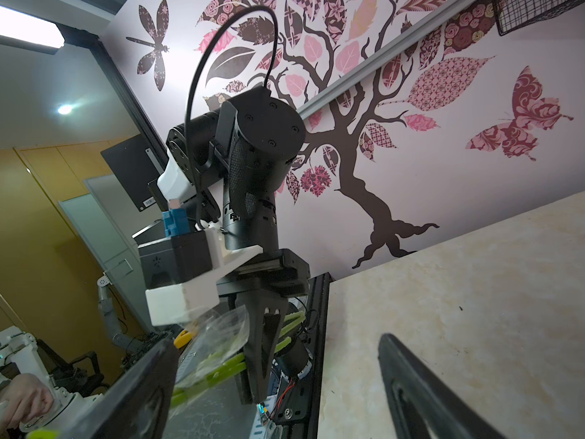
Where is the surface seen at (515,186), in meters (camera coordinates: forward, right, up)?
(0.631, 0.541, 0.076)

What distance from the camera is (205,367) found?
6.20 inches

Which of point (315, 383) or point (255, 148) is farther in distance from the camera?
point (315, 383)

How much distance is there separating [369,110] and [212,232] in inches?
23.68

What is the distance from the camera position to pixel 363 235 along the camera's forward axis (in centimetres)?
75.4

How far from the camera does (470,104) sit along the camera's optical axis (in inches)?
23.27

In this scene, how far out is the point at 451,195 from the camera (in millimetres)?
667

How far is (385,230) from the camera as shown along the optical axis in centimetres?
73.5

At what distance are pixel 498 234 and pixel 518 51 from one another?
0.366m

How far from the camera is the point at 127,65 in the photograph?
0.712 meters

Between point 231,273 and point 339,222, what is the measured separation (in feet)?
1.897

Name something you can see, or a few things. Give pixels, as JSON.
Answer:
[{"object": "taped stems", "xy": [216, 341]}]

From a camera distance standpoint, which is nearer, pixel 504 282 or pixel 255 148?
pixel 255 148

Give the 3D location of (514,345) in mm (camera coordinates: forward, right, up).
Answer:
(370, 308, -164)

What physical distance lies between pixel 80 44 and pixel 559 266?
117.5cm

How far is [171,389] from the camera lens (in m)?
0.091

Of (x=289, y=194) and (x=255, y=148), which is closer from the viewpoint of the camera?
(x=255, y=148)

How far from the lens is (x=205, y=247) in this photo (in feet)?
0.501
